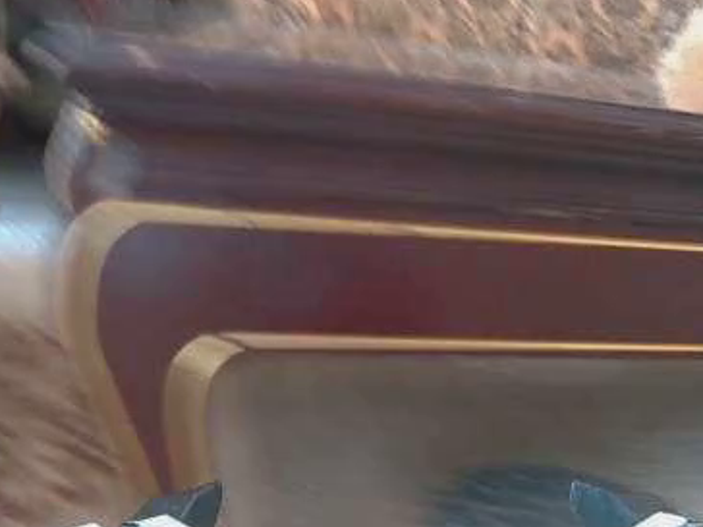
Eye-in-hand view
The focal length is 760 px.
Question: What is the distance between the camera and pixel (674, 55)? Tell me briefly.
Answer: Close to 244.6 cm.

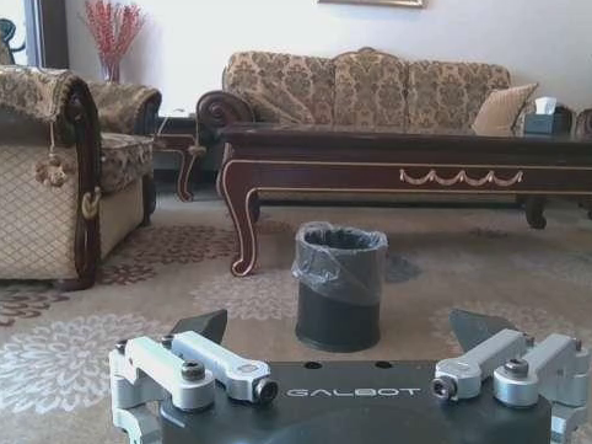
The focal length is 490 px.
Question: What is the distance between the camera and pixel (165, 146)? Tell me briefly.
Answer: Close to 278.6 cm.

